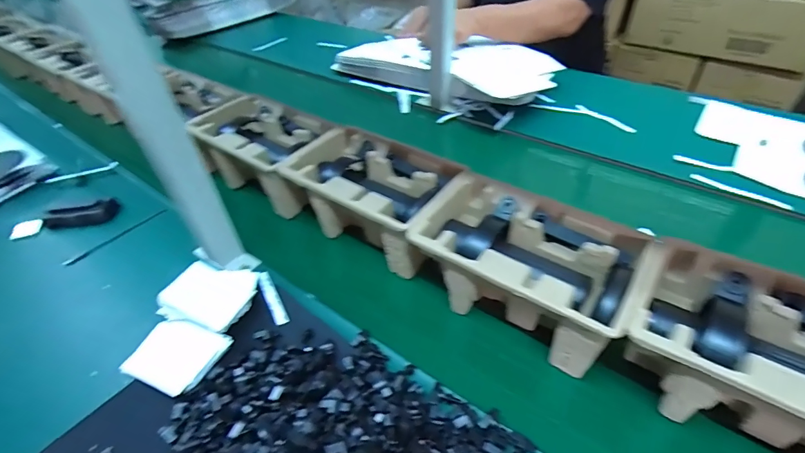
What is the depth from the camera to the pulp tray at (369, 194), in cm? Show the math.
Opposite edges: (277, 167), (462, 170)
Physical size parallel to the image plane ≈ 25.9 cm
Size in the image = √((462 - 277)² + (170 - 167)²) = 185 px
Focal length ≈ 400 px
Depth = focal length × physical size / size in the image = 400 × 25.9 / 185 = 56.0 cm
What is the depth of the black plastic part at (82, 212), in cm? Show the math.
Opposite edges: (43, 223), (121, 208)
Physical size parallel to the image plane ≈ 12.9 cm
Size in the image = √((121 - 43)² + (223 - 208)²) = 79 px
Depth = focal length × physical size / size in the image = 400 × 12.9 / 79 = 65.3 cm
